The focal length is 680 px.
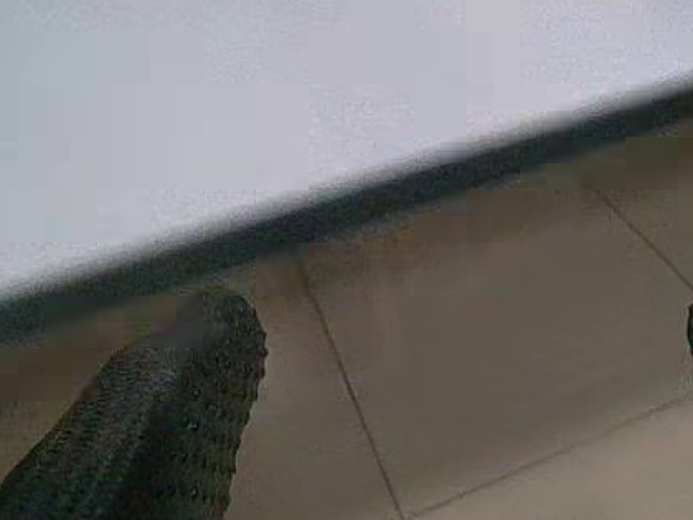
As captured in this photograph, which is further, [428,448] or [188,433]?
[428,448]

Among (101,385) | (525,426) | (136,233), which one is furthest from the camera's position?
(525,426)

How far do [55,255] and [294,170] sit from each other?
5.6 cm

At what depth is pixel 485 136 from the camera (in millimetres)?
162

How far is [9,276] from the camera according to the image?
6.01 inches

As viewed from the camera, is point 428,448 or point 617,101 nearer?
point 617,101

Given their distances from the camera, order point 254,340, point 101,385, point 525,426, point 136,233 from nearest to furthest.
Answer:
point 101,385
point 254,340
point 136,233
point 525,426

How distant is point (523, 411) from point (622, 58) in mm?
742

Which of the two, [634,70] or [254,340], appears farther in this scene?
[634,70]

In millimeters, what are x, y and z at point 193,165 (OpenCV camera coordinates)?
(-37, -23, 171)

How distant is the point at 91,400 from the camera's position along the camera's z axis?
7.2 centimetres

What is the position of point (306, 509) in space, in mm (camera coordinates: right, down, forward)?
(-49, 305, 826)

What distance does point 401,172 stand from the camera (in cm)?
15.8

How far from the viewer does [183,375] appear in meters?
0.076

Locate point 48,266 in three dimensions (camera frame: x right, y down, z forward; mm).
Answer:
(-64, 2, 153)

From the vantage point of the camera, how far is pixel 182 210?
0.524 feet

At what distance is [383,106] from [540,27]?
0.193 ft

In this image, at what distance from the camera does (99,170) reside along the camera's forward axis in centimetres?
17.5

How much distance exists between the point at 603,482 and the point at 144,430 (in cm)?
81.8

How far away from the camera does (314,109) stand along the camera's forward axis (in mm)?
181

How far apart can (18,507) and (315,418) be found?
869 mm

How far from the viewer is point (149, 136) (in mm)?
183
